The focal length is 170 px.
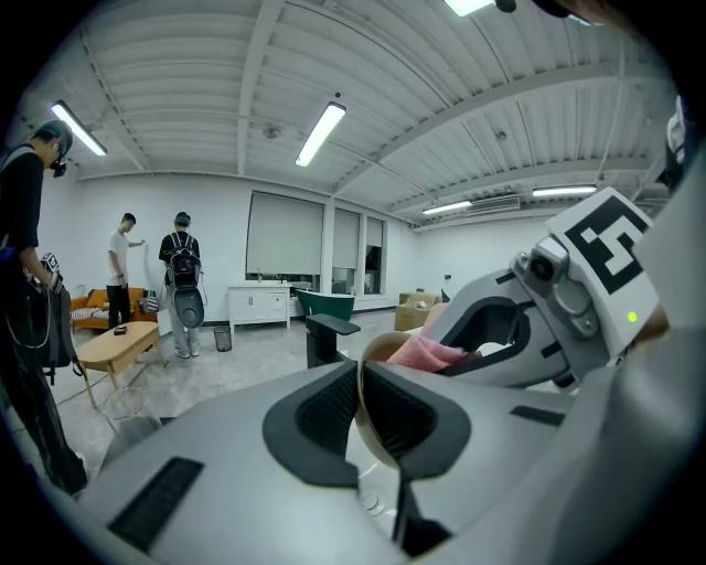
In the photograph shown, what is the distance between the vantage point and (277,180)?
270.1 centimetres

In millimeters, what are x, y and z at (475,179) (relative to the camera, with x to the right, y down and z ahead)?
(2246, -1909, 2426)

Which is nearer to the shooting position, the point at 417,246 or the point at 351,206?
the point at 351,206

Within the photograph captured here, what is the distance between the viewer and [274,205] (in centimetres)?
303.3

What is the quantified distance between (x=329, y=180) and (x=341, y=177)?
11.21 inches

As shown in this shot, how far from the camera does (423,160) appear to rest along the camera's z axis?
2.25m

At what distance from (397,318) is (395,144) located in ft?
9.25

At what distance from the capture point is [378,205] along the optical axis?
4099mm

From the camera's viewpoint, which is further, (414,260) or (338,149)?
(414,260)

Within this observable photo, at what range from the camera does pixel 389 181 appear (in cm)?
303.5

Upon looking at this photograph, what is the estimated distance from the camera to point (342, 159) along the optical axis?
2.42 meters

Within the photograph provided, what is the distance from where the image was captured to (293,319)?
10.562 feet

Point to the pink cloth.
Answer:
[425, 354]

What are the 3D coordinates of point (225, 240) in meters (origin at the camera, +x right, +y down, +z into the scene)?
(-2.363, -0.749, 2.530)

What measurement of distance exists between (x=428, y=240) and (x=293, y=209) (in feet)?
13.32

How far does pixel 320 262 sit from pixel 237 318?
205.0 centimetres

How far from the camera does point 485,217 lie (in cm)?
330.2

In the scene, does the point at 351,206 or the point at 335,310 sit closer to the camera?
the point at 335,310
